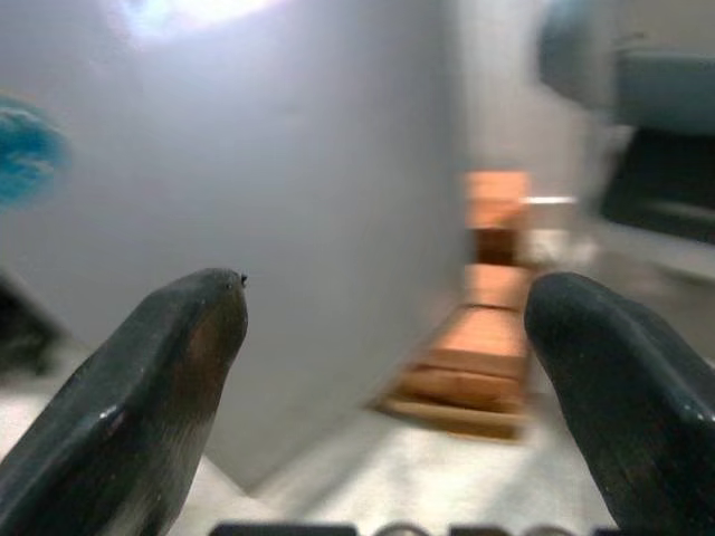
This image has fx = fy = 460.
Prompt: What distance separates the spot at [189, 290] from the camera, in millimetres? A rough figure will do.
Response: I'd say 80 mm.

Prompt: what is distance of the spot at [484, 410] to the camera
(in millimetres) A rough figure will do.
Response: Looks like 801 mm.

Prompt: Between the spot at [189, 290] and the spot at [173, 475], what's the distance, in millimetres? A rough figure will do.
Response: Roughly 30 mm.

